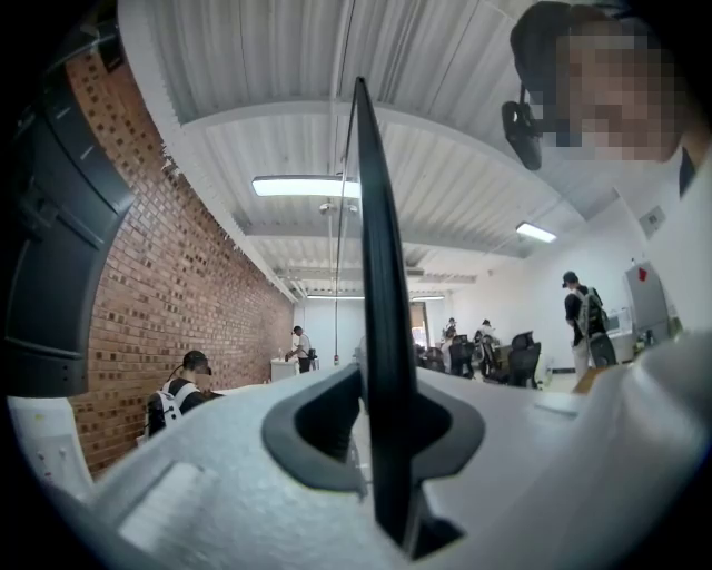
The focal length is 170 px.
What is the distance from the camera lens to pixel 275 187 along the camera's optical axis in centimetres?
116.6

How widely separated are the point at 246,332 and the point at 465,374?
326.0 centimetres

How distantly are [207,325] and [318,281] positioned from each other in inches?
96.12

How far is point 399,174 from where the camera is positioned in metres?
1.520

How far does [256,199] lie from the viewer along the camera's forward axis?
169.3 cm

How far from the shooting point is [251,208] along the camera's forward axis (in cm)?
181.2

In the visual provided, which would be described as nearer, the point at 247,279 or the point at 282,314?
the point at 247,279

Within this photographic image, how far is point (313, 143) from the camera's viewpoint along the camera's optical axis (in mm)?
1173

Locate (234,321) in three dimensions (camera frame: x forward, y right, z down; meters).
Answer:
(1.805, -1.546, 0.481)

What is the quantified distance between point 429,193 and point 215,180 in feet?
7.950

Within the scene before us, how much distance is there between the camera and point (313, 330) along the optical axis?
3707 millimetres

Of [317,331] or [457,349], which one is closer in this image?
[457,349]

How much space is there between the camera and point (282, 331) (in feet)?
11.880

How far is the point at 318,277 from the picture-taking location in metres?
3.351

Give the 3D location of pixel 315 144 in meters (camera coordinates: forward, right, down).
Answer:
(1.188, -0.364, -1.202)

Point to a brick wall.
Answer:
(179, 279)

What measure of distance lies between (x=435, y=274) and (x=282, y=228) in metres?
3.407

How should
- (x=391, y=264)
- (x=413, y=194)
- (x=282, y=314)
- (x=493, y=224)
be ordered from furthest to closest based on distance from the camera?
(x=282, y=314)
(x=493, y=224)
(x=413, y=194)
(x=391, y=264)
